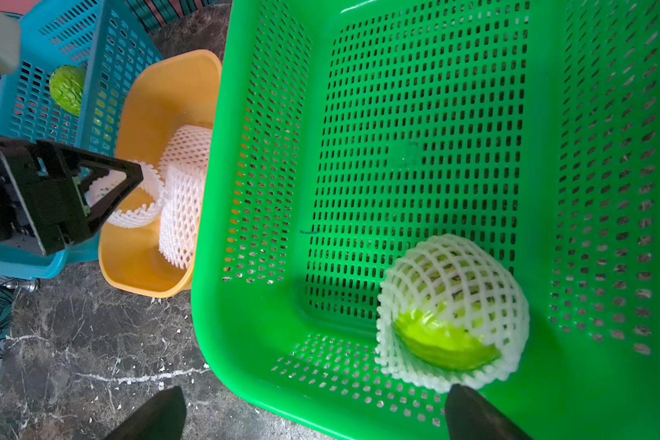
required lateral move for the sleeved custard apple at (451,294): Right.
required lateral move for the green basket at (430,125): Right.
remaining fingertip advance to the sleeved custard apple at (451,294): 5.5 cm.
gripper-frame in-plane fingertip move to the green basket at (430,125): 10.2 cm to the right; 7.2 cm up.
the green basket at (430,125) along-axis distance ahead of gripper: 19.3 cm.
